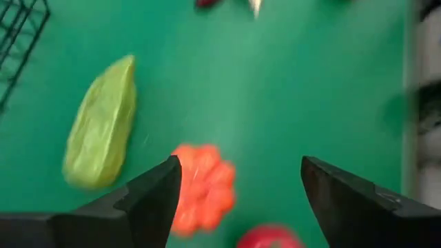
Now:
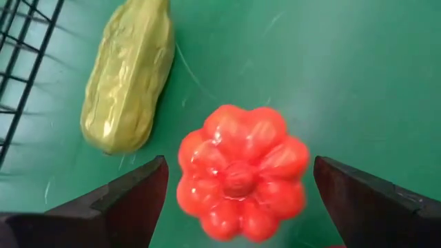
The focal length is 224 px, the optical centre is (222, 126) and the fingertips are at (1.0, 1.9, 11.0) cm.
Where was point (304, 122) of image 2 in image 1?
[233, 155]
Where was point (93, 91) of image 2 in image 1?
[78, 142]
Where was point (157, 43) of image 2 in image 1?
[128, 103]
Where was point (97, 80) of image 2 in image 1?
[82, 134]
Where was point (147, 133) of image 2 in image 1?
[120, 169]
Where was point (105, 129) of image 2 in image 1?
[91, 168]
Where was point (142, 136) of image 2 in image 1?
[118, 171]
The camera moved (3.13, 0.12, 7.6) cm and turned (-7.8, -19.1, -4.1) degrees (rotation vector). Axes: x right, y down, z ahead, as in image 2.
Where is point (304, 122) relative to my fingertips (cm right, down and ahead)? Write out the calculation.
Same point in image 1: (233, 155)
Lens distortion: small
Corrected for the turn = (233, 155) rotated by (7.8, 19.1, 4.1) degrees = (310, 129)
Disparity in y = 129 - 122 = 7 px, too small to triangulate
Depth by eye ≈ 16.4 cm
Right of the camera = (x - centre x) × depth / focal length = (304 - 222) × 16.4 / 224 = 6.0 cm
Down from the camera = (y - centre y) × depth / focal length = (122 - 126) × 16.4 / 224 = -0.3 cm
Offset = (right, down, depth) - fingertips = (6.0, -0.3, 16.4) - (1.0, 1.9, 11.0) = (5.0, -2.2, 5.4) cm
Would the fingertips close on that exact spot? no
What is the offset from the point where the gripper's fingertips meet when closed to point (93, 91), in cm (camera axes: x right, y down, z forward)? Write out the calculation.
Same point in image 1: (78, 142)
Lens distortion: small
Corrected for the turn = (78, 142) rotated by (7.8, 19.1, 4.1) degrees = (168, 105)
Disparity in x = 168 - 93 = 75 px
Pixels from centre = 168 - 222 = -54 px
Depth = (focal length × move right - pixels from centre × move ahead) / disparity = (224 × 3.13 - (-54) × 7.6) / 75 = (701.12 - (-410.4)) / 75 = 1111.52 / 75 = 14.8 cm
Right of the camera = (x - centre x) × depth / focal length = (93 - 222) × 14.8 / 224 = -8.5 cm
Down from the camera = (y - centre y) × depth / focal length = (91 - 126) × 14.8 / 224 = -2.3 cm
Offset = (right, down, depth) - fingertips = (-8.5, -2.3, 14.8) - (1.0, 1.9, 11.0) = (-9.5, -4.2, 3.8) cm
Would the fingertips close on that exact spot? no
